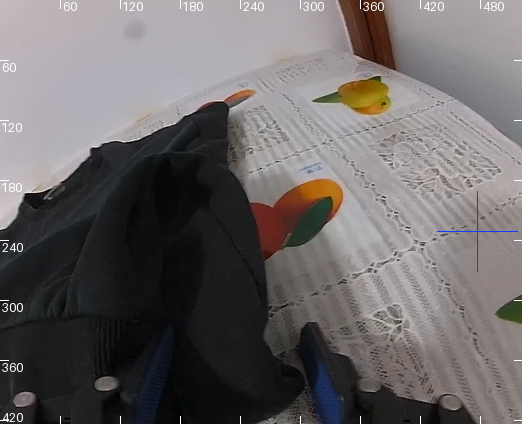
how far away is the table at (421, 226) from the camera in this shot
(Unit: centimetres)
About 14.4 centimeters from the camera.

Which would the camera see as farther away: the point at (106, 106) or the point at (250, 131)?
My answer is the point at (106, 106).

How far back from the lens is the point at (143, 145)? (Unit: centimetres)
31.5 centimeters or so.

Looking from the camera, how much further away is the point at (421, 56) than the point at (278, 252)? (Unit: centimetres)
Roughly 18.1 centimeters.

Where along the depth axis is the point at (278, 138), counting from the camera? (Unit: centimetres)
Somewhere near 25.1 centimeters.

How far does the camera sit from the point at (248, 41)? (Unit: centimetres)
The depth is 41.1 centimeters.

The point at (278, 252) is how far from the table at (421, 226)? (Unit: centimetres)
About 8.2 centimeters.

